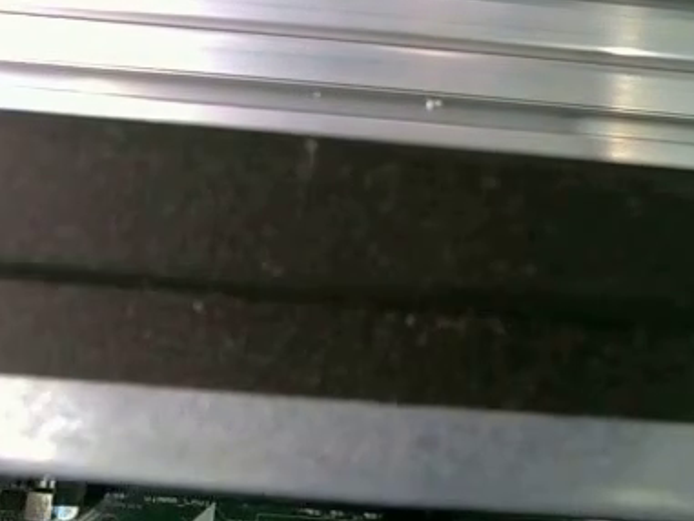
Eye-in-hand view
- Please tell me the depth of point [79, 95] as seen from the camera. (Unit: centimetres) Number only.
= 21.8
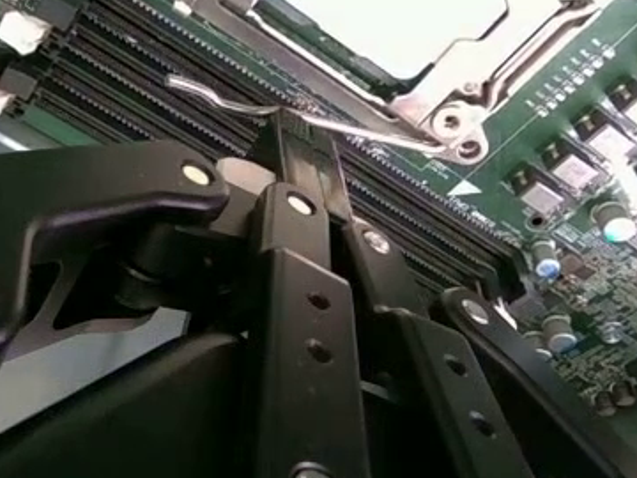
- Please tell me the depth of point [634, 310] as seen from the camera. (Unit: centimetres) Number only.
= 22.2
